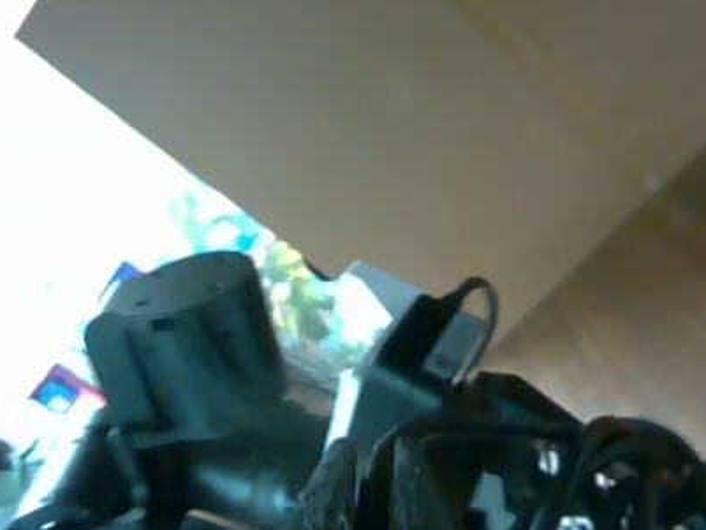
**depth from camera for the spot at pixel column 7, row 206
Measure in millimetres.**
2400mm

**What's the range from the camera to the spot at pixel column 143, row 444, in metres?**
0.236m

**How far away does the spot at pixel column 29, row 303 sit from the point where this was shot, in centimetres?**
257.3cm

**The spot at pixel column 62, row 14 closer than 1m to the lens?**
yes

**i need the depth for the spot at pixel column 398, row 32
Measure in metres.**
0.706m

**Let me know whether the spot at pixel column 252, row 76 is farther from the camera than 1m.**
no

